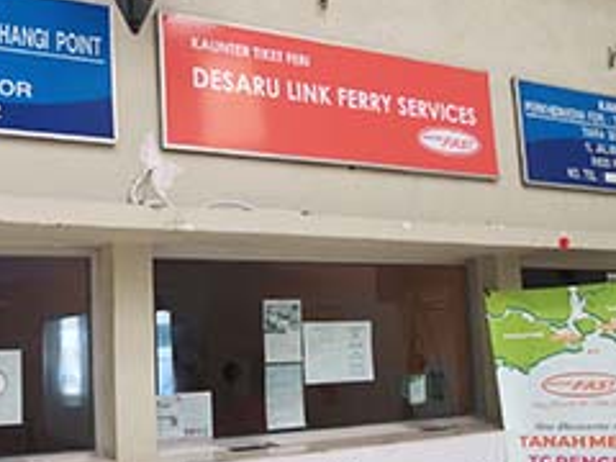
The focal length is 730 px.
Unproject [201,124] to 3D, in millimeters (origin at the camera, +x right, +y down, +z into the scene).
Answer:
(-421, -405, 2792)

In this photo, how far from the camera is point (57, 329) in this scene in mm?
2507

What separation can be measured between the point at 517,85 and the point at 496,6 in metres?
0.41

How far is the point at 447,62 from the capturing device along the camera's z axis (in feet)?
12.0

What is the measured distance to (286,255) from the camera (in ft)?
10.1

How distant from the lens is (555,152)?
3975mm

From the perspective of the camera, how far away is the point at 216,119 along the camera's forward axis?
2833 millimetres

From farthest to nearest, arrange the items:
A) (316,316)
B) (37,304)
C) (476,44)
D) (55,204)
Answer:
1. (476,44)
2. (316,316)
3. (37,304)
4. (55,204)

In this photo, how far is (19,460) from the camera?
7.67 feet

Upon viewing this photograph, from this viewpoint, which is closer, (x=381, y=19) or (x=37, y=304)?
(x=37, y=304)

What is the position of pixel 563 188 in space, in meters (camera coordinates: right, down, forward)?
(1.23, -0.20, 3.99)

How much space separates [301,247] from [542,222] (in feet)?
4.87

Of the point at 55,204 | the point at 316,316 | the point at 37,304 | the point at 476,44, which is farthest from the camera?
the point at 476,44

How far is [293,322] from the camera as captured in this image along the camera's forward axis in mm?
3129

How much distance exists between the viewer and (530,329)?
3338mm

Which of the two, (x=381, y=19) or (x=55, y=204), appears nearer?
(x=55, y=204)

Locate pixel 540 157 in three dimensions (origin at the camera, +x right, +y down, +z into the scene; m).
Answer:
(1.10, -0.35, 3.91)

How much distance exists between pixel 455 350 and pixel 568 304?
58 cm

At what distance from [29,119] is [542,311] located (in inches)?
89.2

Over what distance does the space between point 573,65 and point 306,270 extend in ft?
6.49

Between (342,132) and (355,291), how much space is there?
71 cm

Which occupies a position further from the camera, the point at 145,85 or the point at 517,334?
the point at 517,334

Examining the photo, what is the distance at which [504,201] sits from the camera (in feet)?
12.4
